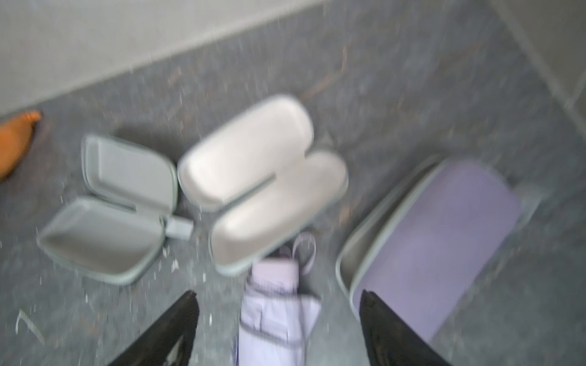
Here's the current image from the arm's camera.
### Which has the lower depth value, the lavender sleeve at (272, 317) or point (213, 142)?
the lavender sleeve at (272, 317)

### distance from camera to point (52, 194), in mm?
~346 mm

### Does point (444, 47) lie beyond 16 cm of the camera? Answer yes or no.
yes

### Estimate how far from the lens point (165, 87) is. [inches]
~14.4 in

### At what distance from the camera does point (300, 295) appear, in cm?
~23.2 cm

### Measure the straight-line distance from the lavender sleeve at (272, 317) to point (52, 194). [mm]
~417 mm

